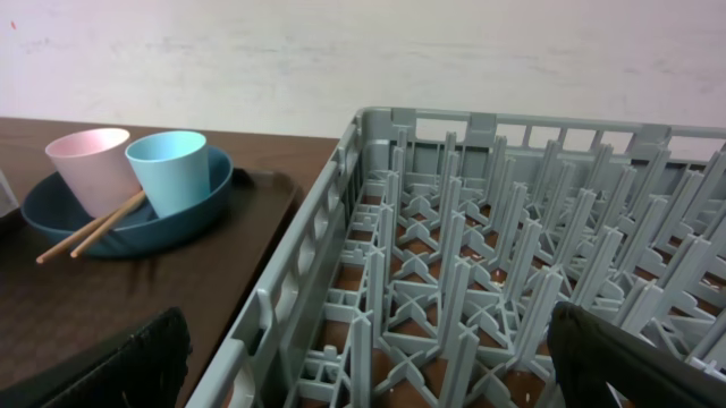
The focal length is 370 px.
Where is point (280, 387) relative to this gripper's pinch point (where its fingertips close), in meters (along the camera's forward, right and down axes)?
(0.119, -0.046, 0.073)

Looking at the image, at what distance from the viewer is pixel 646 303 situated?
0.221 metres

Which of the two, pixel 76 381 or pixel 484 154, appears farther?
pixel 484 154

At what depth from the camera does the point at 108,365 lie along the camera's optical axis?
67 mm

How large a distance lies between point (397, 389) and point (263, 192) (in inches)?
11.81

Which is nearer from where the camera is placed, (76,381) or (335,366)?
(76,381)

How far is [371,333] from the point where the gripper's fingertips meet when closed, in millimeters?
101

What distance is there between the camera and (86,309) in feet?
0.990

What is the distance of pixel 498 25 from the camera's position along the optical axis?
0.500 metres

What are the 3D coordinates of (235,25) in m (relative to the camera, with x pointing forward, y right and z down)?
(0.552, -0.188, -0.267)

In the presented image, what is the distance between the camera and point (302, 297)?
9.65 inches

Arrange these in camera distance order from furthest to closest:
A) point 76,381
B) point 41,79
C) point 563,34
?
1. point 41,79
2. point 563,34
3. point 76,381

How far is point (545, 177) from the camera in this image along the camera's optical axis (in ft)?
1.369

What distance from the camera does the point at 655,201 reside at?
28.6 centimetres

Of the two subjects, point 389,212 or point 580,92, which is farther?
point 580,92

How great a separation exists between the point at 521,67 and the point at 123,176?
524 millimetres

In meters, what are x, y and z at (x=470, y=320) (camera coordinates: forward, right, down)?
(0.277, 0.083, 0.089)

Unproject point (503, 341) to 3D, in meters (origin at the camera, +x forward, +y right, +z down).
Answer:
(0.265, 0.104, 0.101)

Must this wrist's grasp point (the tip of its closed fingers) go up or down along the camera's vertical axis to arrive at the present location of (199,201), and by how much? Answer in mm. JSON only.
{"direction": "up", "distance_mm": 36}

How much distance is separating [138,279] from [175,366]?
0.291 metres

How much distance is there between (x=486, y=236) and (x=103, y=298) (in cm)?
36.5

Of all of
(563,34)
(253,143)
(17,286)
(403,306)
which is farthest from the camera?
(253,143)

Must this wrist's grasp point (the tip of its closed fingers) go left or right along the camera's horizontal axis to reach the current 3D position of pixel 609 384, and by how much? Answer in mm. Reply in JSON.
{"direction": "right", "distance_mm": 47}

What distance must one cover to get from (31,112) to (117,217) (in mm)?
559

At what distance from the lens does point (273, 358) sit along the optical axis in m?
0.205

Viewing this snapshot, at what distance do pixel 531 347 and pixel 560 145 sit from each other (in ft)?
0.828

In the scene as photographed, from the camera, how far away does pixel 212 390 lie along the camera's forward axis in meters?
0.143
